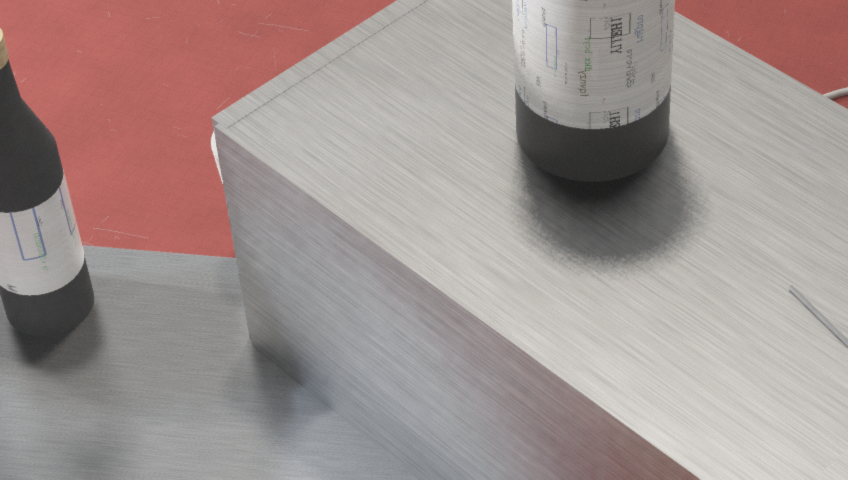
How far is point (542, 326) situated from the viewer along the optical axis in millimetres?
1053

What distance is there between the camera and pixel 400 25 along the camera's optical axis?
123.5 centimetres

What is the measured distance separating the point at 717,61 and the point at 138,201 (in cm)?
44.7

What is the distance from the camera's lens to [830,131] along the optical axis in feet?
3.761

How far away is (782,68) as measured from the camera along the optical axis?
148.4cm

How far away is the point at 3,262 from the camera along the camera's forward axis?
1287mm

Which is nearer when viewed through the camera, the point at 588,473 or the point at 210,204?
the point at 588,473

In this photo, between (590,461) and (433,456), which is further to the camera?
(433,456)

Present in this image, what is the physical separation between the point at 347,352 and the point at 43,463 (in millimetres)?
211

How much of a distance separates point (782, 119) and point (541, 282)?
189 millimetres

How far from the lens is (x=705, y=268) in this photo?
1.076 meters

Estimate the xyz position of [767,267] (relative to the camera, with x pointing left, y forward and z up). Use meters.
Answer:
(-0.184, 1.074, -0.015)

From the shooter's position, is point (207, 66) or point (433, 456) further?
point (207, 66)

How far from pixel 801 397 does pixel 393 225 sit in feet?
0.810

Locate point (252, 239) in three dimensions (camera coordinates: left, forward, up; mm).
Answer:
(105, 1224, 0)

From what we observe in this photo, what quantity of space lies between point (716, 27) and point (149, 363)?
20.23 inches

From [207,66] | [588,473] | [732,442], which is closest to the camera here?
[732,442]

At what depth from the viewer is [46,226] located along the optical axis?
4.160ft

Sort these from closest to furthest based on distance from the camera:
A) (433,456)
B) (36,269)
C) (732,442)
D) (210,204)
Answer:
(732,442) < (433,456) < (36,269) < (210,204)

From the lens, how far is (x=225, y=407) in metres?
1.280

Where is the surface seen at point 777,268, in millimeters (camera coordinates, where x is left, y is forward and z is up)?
(-189, 1073, -15)

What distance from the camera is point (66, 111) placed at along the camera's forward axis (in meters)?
1.494

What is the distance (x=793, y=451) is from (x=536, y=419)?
0.489ft
